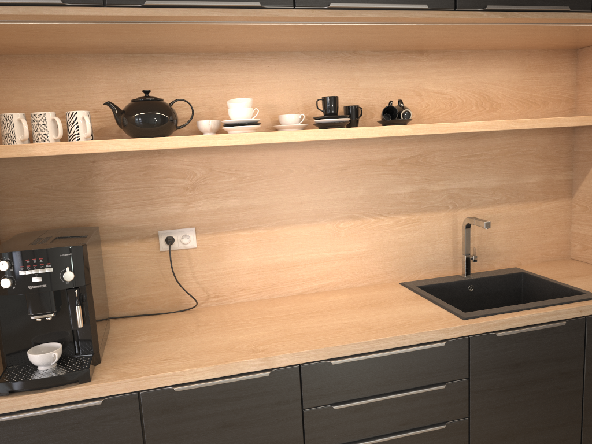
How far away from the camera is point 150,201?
80.0 inches

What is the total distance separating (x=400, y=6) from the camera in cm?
156

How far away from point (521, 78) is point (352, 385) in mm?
1640

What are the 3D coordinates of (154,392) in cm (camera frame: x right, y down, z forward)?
(-43, 51, 154)

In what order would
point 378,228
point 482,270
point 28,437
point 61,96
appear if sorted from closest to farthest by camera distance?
1. point 28,437
2. point 61,96
3. point 378,228
4. point 482,270

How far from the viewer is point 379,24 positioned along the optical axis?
166 cm

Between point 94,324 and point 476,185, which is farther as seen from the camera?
point 476,185

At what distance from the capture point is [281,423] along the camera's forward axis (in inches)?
65.6

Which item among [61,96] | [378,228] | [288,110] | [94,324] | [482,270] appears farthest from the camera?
[482,270]

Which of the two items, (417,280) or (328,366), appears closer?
(328,366)

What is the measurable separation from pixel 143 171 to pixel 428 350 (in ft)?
4.12

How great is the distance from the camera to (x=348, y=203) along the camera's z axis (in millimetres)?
2253

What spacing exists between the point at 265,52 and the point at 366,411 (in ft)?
4.64

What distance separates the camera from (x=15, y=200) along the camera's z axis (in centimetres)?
191

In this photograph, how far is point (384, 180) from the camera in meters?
2.28

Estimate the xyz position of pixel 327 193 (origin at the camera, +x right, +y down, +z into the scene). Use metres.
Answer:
(0.14, -0.12, 2.22)

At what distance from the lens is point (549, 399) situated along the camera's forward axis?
194 cm

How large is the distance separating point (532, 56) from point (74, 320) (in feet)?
7.33

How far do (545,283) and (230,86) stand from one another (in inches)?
62.8

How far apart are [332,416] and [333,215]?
0.86 meters

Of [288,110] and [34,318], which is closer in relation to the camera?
[34,318]

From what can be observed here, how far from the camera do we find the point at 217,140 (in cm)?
182

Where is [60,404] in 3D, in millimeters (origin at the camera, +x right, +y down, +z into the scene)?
(-682, 528, 1485)
